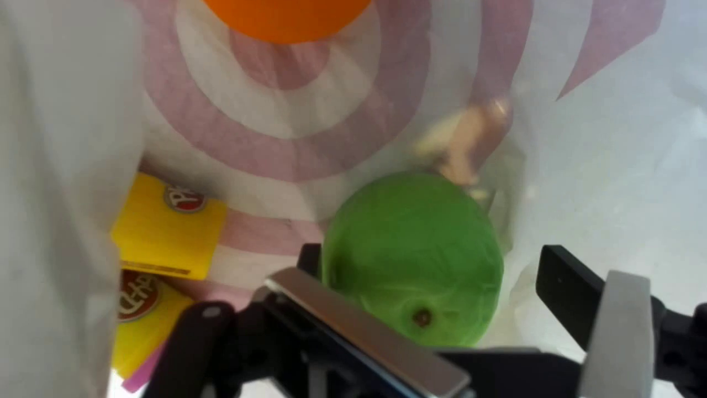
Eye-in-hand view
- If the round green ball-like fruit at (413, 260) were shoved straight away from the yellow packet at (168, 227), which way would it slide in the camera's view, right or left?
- Right
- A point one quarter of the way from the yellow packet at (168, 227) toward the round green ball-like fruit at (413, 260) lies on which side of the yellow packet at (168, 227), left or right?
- Right
